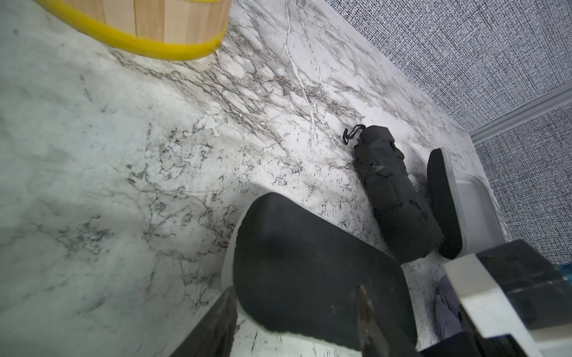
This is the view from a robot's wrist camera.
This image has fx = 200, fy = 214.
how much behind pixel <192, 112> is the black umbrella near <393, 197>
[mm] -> Roughly 60 mm farther from the camera.
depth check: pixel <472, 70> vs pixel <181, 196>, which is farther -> My answer is pixel <472, 70>.
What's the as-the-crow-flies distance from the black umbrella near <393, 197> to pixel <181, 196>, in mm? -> About 213 mm apart.
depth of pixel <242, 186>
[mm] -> It's roughly 171 mm from the lens.
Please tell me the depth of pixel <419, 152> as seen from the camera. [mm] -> Somewhere near 416 mm.
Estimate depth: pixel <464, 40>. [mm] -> Roughly 517 mm.
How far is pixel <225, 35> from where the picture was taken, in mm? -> The depth is 224 mm.
